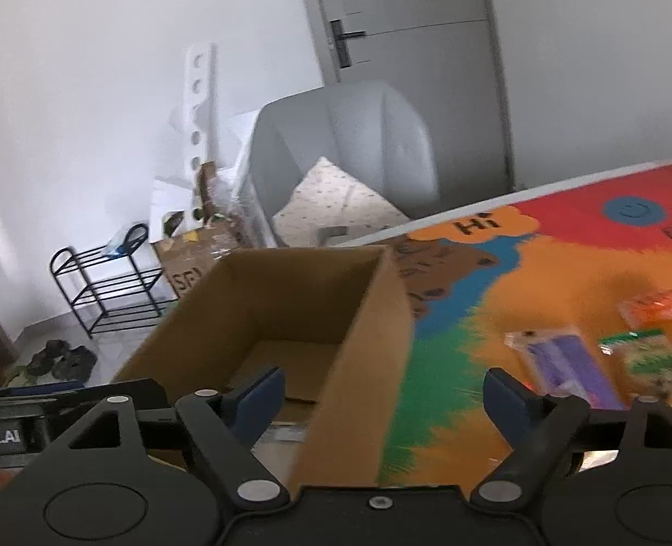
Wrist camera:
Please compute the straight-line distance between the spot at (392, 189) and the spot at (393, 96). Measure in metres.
My estimate is 0.255 m.
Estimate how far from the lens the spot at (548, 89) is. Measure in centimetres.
Around 142.3 cm.
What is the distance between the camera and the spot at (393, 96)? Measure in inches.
39.7 in from the camera.
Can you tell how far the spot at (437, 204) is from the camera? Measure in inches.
Somewhere near 41.5 in.
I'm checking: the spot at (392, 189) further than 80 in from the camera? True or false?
false
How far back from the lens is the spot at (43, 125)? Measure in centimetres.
I'd estimate 165.0 cm.
